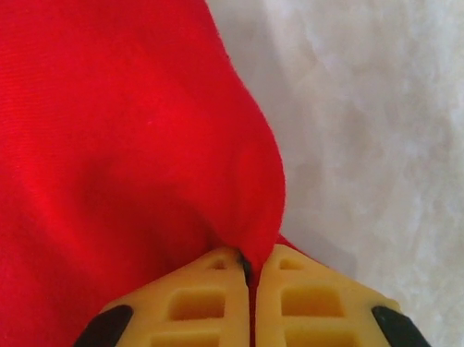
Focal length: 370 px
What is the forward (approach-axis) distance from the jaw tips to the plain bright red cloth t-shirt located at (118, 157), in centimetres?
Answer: 2.9 cm
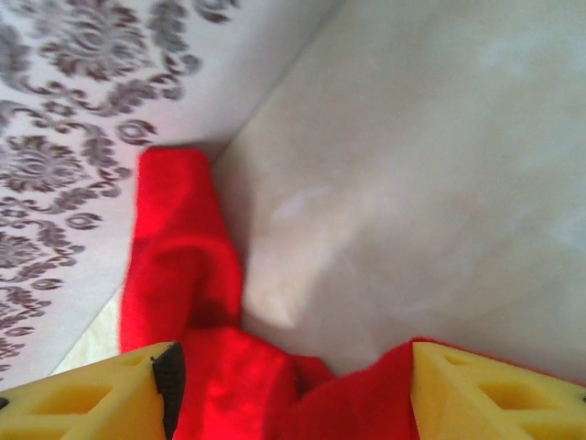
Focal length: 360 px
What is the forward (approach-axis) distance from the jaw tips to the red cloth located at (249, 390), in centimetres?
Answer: 2.5 cm
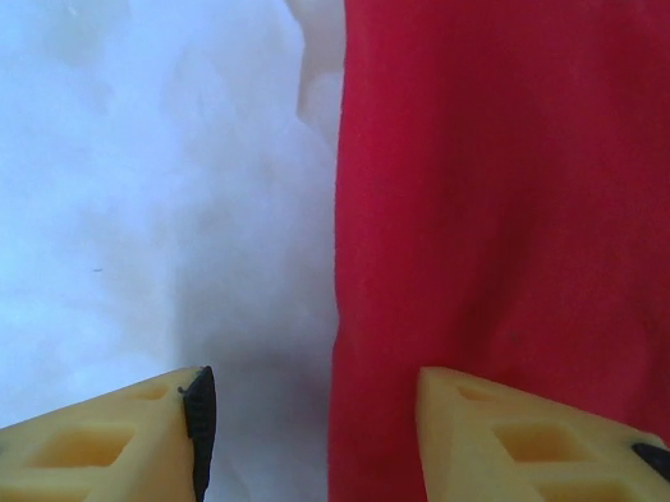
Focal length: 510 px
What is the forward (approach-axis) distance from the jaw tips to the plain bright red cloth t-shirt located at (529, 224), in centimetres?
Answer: 2.9 cm
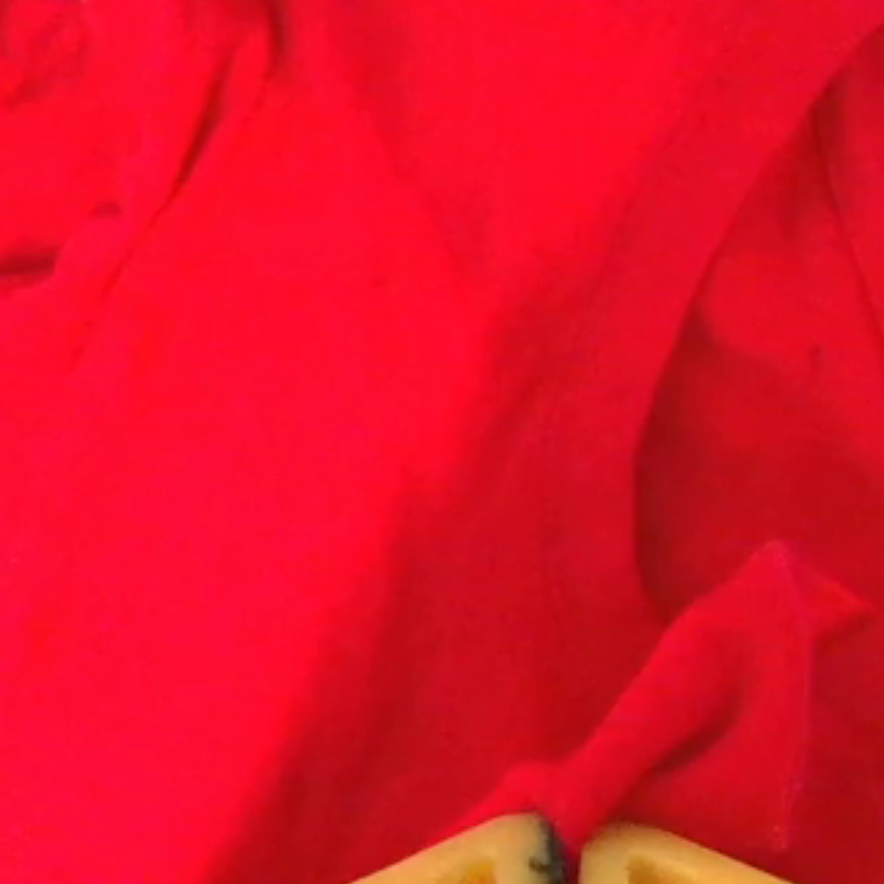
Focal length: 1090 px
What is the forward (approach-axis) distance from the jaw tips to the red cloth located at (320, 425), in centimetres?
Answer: 14.4 cm
